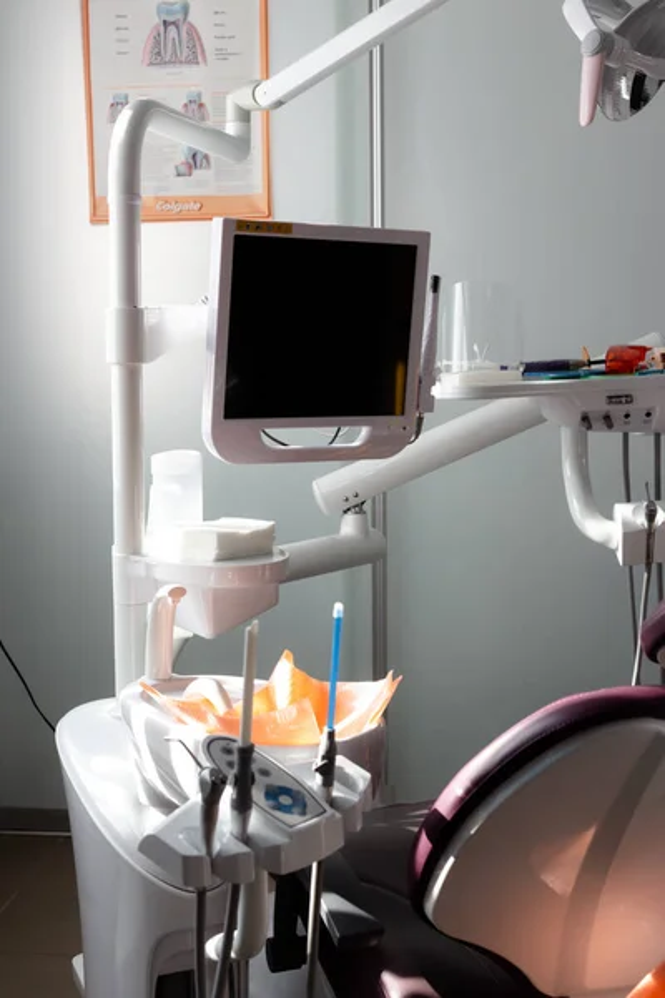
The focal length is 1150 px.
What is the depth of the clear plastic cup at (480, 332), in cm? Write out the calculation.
Edges: (480, 280), (480, 370)
True size ≈ 18.4 cm
Apparent size = 370 − 280 = 90 px
Distance = focal length × true size ÷ apparent size = 1150 × 18.4 ÷ 90 = 235.1 cm
